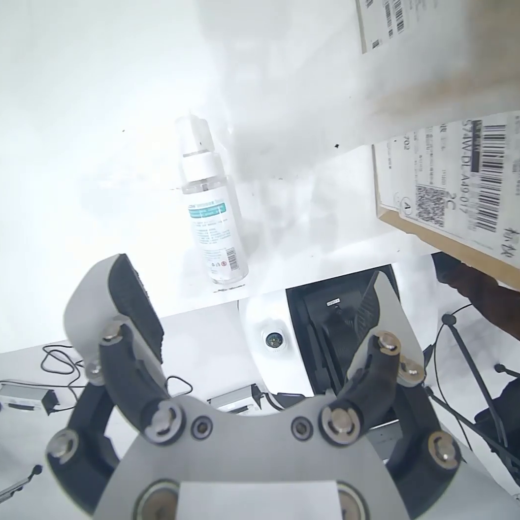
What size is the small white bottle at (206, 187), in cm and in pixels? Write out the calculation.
Actual size ≈ 14.4 cm
Opposite edges: (188, 116), (232, 283)
Apparent size = √((232 - 188)² + (283 - 116)²) = 173 px
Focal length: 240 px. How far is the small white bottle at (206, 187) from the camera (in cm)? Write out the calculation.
Depth = focal length × actual size / apparent size = 240 × 14.4 / 173 = 20.0 cm
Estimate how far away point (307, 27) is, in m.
0.172
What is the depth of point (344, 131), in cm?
20.8
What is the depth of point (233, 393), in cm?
122.0
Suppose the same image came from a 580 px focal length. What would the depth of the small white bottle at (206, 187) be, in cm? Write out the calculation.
Depth = focal length × actual size / apparent size = 580 × 14.4 / 173 = 48.3 cm
